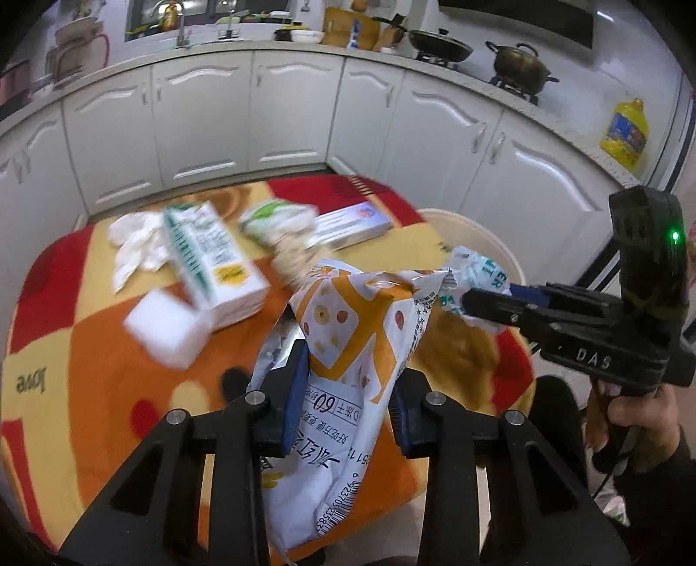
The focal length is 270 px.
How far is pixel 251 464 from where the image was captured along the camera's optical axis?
50 mm

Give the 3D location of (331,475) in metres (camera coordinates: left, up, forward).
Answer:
(0.004, -0.066, 0.076)

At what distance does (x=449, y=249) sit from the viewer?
1.057ft

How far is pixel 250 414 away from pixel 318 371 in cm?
3.7

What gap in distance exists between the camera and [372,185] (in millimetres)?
395

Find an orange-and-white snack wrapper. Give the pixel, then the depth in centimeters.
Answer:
(353, 331), 9.3 centimeters

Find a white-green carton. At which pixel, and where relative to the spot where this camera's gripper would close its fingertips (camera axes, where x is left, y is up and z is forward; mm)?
[213, 257], offset (97, 55, 53)

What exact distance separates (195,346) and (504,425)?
186mm

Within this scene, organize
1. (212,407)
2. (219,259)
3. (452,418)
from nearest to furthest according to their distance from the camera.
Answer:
1. (452,418)
2. (212,407)
3. (219,259)

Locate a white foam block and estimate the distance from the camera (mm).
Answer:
(165, 327), 154 mm

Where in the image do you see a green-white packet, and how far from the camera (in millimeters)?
(274, 218), 239 millimeters

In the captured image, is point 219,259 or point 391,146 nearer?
point 219,259

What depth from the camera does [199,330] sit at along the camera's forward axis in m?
0.165

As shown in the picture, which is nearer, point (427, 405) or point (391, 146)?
point (427, 405)

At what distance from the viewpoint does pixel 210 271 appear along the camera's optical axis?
0.173m

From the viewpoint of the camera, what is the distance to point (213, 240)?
19.4 centimetres

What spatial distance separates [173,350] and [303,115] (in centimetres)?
138.1

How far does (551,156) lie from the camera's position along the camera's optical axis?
48.4 centimetres

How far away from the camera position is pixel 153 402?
0.144 metres

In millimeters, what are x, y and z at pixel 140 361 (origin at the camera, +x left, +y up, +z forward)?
(161, -60, 160)

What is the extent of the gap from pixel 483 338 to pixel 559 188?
23.08 inches
